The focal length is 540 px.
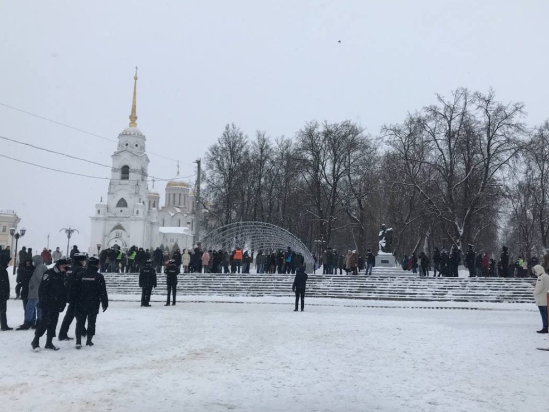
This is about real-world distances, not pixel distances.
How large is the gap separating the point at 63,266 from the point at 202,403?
5066 millimetres

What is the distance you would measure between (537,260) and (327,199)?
64.4 feet

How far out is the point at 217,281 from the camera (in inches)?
1092

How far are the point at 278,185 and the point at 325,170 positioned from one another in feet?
18.8

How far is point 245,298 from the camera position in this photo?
23.9m

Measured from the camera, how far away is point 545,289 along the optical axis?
12.1 m

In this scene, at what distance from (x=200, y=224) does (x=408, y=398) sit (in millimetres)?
48966

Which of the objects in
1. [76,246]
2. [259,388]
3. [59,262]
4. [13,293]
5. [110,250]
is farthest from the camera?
[110,250]

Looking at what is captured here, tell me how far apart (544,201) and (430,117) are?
508 inches

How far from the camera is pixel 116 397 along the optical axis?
6849 millimetres

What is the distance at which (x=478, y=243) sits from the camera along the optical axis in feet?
165

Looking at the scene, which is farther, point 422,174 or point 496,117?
point 422,174

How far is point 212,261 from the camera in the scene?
103 feet

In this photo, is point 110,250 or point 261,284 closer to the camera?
point 261,284

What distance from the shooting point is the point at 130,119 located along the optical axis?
80.5m

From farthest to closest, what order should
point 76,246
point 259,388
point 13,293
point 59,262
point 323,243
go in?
1. point 323,243
2. point 13,293
3. point 76,246
4. point 59,262
5. point 259,388

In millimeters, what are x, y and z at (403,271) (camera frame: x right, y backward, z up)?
(7321, -30459, -3747)

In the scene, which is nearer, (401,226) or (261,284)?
(261,284)

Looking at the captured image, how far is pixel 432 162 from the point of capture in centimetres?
4168

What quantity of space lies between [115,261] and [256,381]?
1047 inches

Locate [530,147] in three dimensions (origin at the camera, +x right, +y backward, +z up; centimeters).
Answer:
(1665, -3456, 378)

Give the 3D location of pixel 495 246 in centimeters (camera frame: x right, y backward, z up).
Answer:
(2486, -5986, -453)

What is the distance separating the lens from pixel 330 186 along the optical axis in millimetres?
45546
